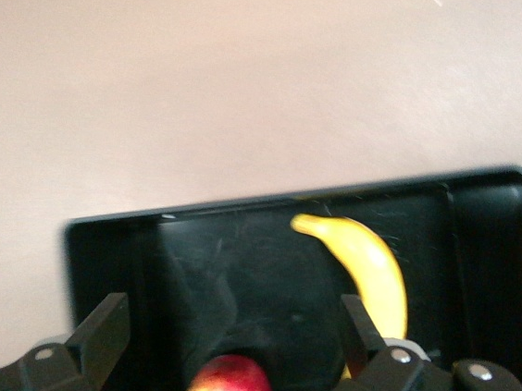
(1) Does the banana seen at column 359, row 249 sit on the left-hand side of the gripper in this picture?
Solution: No.
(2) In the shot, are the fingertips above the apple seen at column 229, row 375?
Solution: Yes.
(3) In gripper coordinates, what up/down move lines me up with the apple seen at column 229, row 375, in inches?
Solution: Down by 4.2 in.
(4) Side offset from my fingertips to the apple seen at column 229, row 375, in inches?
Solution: Left by 0.4 in.
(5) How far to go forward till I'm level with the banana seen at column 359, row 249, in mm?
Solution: 126 mm.
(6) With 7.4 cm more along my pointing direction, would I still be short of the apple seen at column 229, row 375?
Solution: Yes.
